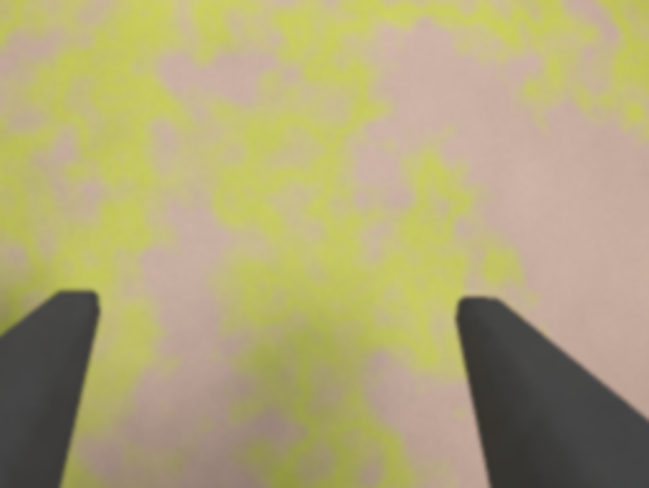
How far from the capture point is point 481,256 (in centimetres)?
15.1

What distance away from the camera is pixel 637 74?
6.54 inches

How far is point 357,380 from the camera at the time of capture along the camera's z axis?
0.464 ft

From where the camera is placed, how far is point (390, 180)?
0.146 metres

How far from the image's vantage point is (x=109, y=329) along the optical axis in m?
0.128

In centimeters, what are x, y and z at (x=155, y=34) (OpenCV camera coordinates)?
(-2.9, -3.7, 13.3)

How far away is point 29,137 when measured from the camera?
0.125 m

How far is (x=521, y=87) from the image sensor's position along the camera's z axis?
0.157 meters

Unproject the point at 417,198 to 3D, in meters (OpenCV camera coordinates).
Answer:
(0.017, -0.009, 0.148)

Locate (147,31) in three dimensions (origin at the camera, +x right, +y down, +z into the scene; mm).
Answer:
(-31, -37, 133)

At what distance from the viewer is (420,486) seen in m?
0.144

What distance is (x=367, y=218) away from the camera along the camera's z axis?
5.68 inches
